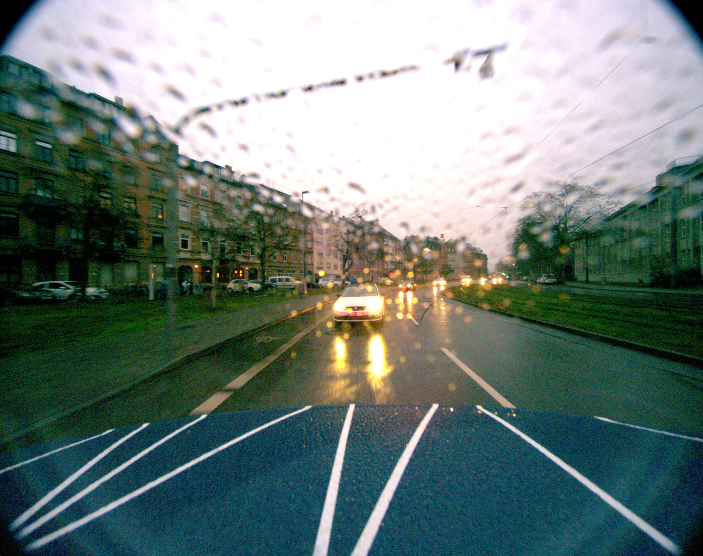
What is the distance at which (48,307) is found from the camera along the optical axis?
1320 cm

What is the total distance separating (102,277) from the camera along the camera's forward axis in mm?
25434

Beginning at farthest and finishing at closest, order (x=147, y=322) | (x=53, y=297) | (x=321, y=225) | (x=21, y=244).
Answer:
(x=321, y=225) → (x=21, y=244) → (x=53, y=297) → (x=147, y=322)

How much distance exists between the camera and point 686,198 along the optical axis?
88.7 ft

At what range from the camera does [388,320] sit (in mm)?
10141

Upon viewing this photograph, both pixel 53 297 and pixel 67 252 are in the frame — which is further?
pixel 67 252

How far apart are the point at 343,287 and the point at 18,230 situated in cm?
3335

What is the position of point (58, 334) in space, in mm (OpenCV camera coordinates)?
(-8920, 1629, 7480)

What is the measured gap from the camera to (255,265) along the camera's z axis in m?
41.0

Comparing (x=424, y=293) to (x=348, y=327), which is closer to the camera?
(x=348, y=327)

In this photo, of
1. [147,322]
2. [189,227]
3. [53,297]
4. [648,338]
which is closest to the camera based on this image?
[648,338]

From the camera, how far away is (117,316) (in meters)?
11.0

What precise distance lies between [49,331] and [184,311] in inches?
189

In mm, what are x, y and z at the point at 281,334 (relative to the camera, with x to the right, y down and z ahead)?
(-2379, 1779, 8195)

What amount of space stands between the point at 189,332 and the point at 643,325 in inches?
547

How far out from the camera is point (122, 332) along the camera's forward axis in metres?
7.55

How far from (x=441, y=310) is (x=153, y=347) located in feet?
37.8

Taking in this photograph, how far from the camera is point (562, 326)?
24.3 ft

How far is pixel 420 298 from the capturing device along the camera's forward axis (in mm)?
20005

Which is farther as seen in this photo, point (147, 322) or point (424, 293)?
point (424, 293)

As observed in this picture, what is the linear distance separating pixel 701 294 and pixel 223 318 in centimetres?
2906

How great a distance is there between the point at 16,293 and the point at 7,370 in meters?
14.4

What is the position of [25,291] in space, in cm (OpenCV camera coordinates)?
(-1795, 58, 1354)
